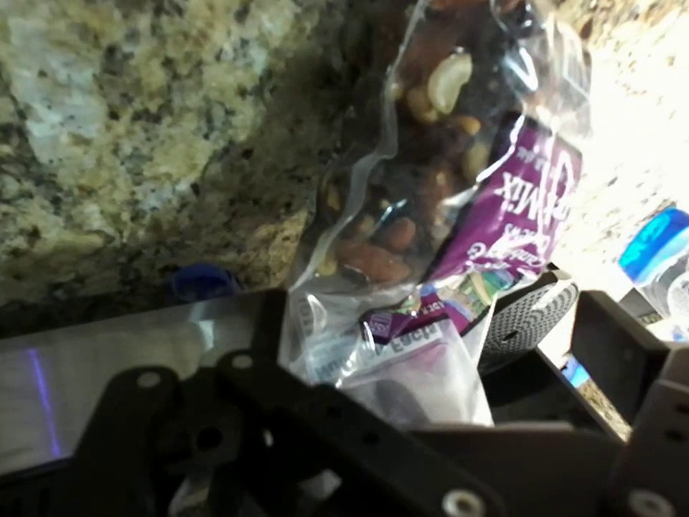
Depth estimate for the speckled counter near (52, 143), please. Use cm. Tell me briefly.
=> About 15.5 centimeters from the camera.
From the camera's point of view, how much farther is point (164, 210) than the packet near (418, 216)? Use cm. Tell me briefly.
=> 3.6 centimeters farther.
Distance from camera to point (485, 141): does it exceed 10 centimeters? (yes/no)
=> yes
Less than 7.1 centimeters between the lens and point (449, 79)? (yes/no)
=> no
